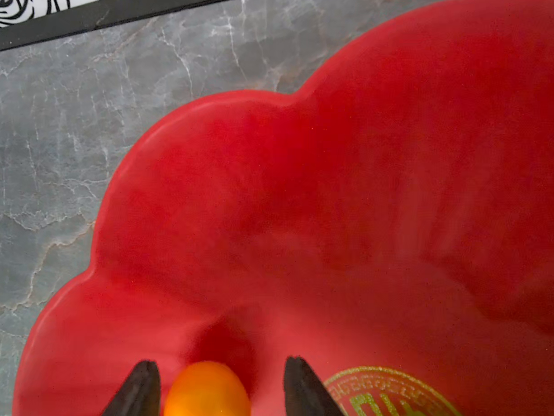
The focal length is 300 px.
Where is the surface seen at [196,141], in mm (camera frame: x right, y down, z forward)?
(-27, -20, 97)

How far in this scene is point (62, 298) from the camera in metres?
0.099

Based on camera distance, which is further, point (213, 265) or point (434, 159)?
point (213, 265)

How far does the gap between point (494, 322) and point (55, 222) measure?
213 millimetres

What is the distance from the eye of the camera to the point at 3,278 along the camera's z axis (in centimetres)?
17.0

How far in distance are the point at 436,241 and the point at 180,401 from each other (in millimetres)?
104

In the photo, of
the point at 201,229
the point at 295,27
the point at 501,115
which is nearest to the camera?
the point at 501,115

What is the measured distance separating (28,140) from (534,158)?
251 millimetres

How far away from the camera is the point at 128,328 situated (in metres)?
0.113

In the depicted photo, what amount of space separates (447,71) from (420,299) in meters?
0.073

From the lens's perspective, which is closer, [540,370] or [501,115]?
[501,115]

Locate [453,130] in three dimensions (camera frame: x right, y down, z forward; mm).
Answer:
(48, -20, 95)

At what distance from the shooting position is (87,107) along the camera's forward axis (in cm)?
17.0

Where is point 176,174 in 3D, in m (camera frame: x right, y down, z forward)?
(-0.035, -0.011, 0.101)

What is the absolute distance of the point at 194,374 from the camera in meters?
0.112

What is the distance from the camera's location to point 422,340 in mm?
121

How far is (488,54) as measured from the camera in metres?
0.084

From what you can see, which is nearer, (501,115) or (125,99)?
(501,115)

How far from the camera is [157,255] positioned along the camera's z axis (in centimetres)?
10.9

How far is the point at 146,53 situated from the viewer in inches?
6.47

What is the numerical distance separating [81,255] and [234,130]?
12.7 cm

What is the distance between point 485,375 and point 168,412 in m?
0.109

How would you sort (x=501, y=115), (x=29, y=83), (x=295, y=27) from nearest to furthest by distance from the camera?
(x=501, y=115)
(x=295, y=27)
(x=29, y=83)
